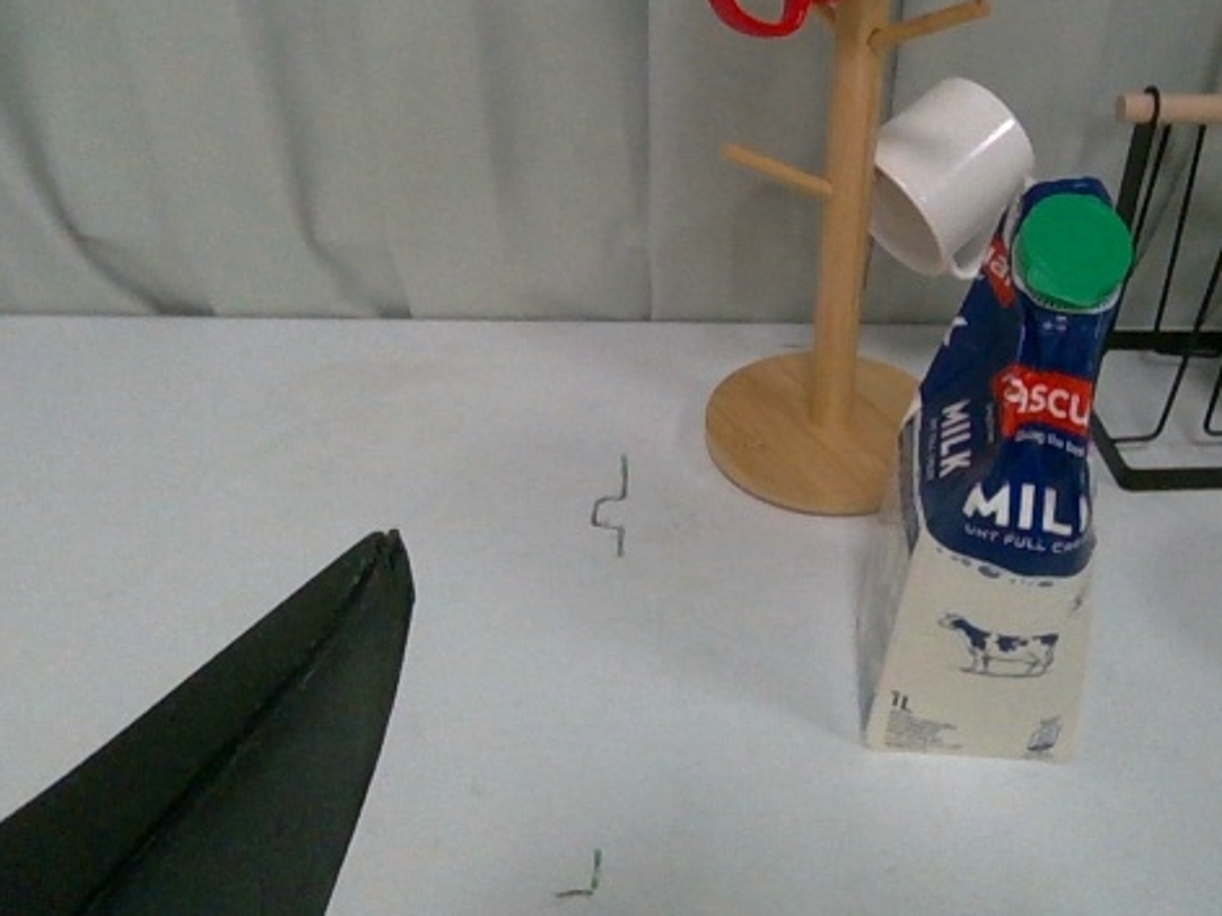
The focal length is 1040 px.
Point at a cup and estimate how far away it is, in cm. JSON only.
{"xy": [956, 154], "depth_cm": 45.4}
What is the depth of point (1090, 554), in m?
0.30
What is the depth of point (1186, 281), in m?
0.57
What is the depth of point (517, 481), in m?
0.50
